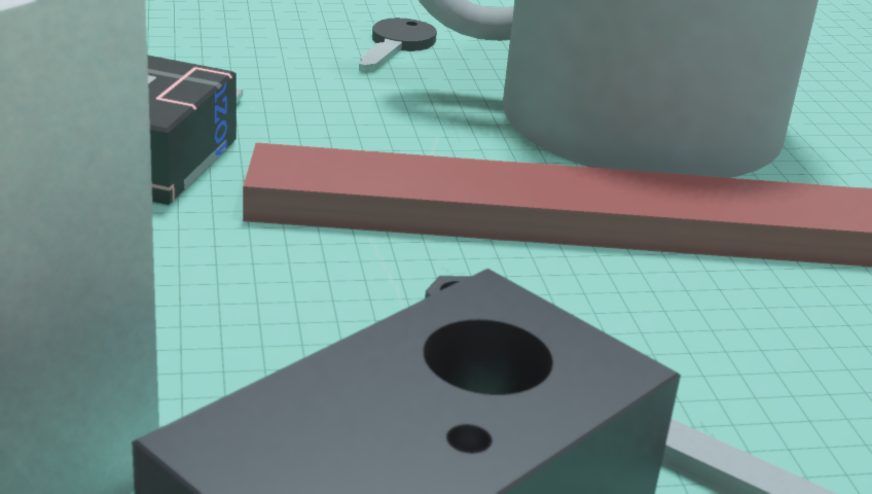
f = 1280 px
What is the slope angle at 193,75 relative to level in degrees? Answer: 0
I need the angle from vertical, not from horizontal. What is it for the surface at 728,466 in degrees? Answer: 89
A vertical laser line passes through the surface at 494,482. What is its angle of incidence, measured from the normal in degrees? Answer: 0
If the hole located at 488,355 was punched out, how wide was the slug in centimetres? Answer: 2.2
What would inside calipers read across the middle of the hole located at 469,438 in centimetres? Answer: 0.7
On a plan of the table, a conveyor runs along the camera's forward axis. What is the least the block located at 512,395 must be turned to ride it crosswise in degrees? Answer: 46
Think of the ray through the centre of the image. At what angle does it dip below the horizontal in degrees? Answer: 30
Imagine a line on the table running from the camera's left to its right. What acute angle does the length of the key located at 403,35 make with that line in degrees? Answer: 77
